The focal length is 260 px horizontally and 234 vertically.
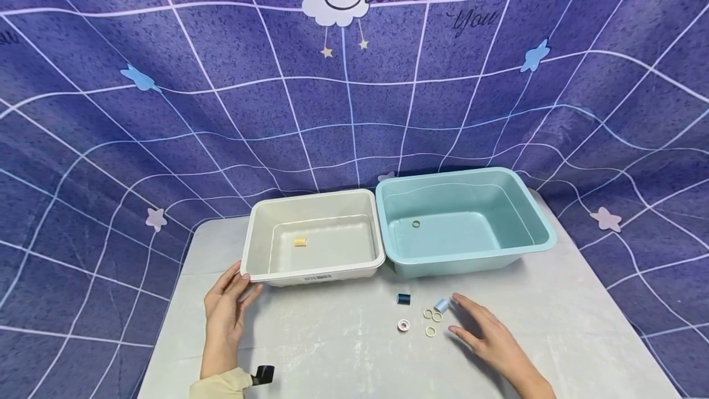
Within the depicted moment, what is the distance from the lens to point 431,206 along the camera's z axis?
0.73 m

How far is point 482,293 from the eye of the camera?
601mm

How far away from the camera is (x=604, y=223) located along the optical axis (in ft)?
1.89

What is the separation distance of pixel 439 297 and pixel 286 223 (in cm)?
42.1

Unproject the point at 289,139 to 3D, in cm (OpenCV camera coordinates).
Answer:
(-13.9, -12.7, 50.8)

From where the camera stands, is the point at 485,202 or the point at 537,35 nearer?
the point at 537,35

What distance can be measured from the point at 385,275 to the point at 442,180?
0.29 metres

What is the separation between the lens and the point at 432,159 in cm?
63.4

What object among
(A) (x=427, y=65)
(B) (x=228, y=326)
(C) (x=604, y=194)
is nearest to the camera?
(A) (x=427, y=65)

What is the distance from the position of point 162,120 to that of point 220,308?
0.38m

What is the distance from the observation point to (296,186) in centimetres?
66.6

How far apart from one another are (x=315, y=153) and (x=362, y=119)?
127 millimetres

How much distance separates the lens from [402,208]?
0.70m

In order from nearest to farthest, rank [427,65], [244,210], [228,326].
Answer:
[427,65]
[228,326]
[244,210]

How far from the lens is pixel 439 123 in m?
0.49

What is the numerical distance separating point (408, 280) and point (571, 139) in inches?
19.37

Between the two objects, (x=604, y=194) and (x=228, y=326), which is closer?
(x=228, y=326)

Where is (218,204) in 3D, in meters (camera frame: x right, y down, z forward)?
(-0.390, 0.015, 0.720)

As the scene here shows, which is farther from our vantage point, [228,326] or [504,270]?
[504,270]

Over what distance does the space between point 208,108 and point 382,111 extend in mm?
289

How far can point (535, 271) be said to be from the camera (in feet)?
2.02

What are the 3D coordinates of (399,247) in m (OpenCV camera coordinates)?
(0.096, 0.135, 0.671)

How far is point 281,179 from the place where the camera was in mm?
639
